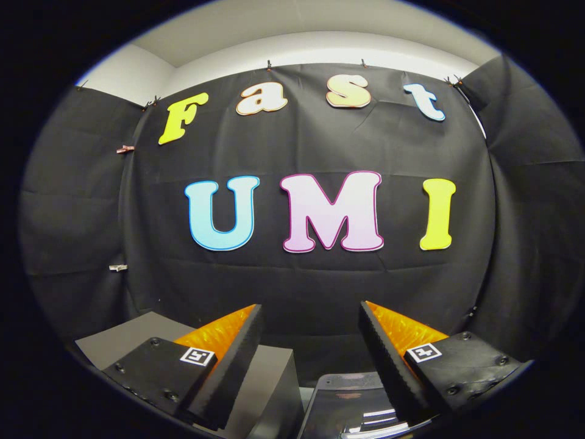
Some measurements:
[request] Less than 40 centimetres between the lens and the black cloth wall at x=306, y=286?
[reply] Nope
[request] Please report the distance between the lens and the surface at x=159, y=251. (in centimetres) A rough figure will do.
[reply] 85 centimetres
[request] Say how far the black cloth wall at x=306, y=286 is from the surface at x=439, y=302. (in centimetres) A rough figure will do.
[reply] 59 centimetres
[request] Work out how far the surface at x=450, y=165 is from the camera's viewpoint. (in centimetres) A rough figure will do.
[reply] 62 centimetres
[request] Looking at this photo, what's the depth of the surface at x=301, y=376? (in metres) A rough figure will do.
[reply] 0.72 metres
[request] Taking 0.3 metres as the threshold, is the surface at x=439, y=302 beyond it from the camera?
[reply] Yep
